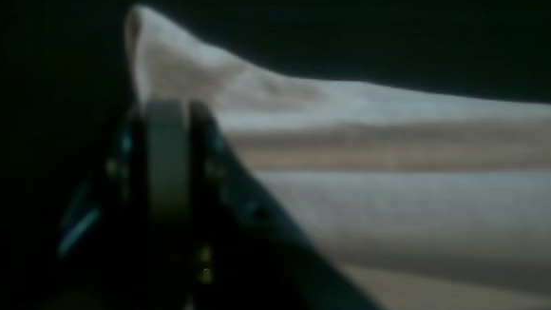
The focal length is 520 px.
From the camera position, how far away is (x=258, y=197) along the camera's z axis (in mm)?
89

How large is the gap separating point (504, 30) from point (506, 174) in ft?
0.19

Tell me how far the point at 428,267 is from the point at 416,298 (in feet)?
0.04

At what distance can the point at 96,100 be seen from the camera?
0.19 m

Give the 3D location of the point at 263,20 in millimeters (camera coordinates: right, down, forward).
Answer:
(-5, -51, 201)

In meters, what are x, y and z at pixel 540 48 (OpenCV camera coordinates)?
(0.091, -0.037, 0.208)

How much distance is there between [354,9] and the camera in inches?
8.09

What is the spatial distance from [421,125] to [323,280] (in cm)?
12.0

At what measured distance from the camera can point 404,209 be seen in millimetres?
174

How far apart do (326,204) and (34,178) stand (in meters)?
0.10

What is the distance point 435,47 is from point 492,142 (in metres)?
0.04

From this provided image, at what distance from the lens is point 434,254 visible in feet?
0.57

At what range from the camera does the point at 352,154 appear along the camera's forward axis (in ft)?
0.57

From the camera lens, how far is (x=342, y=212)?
0.17m

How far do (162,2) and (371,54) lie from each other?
0.08 m

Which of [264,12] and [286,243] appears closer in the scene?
[286,243]

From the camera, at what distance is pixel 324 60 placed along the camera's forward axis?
0.651 feet

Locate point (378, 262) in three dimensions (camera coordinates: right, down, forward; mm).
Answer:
(30, 34, 171)

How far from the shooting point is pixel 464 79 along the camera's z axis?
20.2 cm

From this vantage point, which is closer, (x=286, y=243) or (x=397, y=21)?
(x=286, y=243)

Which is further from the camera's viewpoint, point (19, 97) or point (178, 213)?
point (19, 97)
